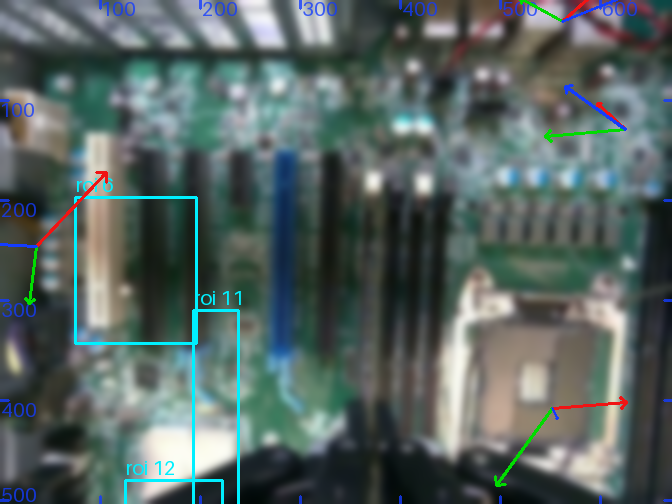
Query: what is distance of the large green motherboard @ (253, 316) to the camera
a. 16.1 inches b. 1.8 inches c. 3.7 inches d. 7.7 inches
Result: d
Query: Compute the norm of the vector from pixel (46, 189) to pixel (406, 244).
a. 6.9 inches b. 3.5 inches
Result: a
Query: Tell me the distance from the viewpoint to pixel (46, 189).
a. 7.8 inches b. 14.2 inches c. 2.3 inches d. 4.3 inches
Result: a
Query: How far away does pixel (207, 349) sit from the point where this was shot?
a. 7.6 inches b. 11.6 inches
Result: a
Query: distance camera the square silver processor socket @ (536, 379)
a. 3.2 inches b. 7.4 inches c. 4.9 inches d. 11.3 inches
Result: b
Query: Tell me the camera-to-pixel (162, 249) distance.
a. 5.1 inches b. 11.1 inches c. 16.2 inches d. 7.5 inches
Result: d
